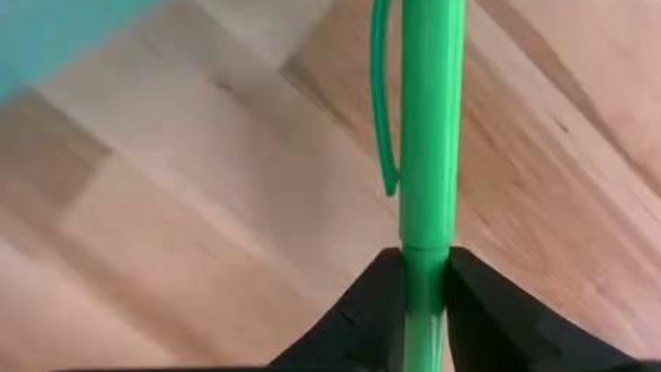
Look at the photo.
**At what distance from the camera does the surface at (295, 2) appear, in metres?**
Looks like 0.114 m.

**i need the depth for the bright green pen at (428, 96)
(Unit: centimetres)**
That's 8.9 cm.

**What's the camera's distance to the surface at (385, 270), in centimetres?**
Roughly 9.1 cm from the viewpoint.

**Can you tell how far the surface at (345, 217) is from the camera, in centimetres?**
Close to 13.4 cm.

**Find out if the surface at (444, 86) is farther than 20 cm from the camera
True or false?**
false

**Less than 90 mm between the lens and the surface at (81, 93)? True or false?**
false

